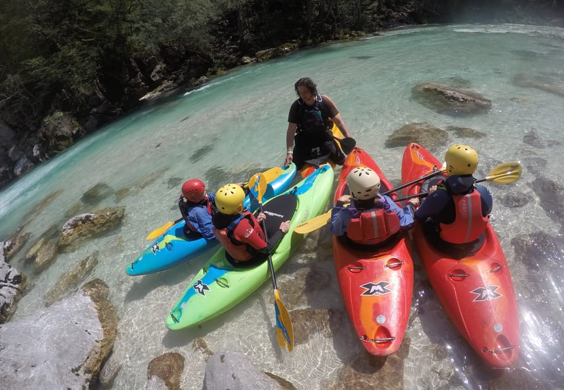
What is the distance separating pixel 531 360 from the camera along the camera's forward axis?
2.47 meters

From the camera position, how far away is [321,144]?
4.73 metres

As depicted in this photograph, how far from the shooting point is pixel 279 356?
3.08 meters

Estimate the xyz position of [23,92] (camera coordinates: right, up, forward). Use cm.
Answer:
(-1430, 567, 1735)

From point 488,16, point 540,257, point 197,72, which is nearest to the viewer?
point 540,257

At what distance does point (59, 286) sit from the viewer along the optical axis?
5.01 m

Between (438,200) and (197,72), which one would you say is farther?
(197,72)

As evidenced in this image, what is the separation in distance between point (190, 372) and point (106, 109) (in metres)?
18.3

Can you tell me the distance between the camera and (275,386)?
262cm

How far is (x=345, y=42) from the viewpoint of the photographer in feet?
58.7

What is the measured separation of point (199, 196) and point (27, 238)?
19.5ft

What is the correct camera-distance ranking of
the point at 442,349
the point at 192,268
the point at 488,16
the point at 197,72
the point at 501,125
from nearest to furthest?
the point at 442,349, the point at 192,268, the point at 501,125, the point at 197,72, the point at 488,16

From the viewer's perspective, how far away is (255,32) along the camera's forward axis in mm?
20813

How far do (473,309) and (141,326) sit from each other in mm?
3588

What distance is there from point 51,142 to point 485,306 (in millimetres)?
19565

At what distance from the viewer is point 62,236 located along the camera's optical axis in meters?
5.92

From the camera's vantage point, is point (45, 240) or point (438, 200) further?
point (45, 240)

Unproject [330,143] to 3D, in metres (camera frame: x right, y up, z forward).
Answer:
(0.75, 0.79, 4.74)

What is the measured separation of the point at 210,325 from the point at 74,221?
4.17 metres

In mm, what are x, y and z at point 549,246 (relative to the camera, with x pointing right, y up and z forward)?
(2969, -575, 3376)

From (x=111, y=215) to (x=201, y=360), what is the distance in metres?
3.97

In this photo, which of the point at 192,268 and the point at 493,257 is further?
the point at 192,268

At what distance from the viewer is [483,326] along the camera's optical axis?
245 cm
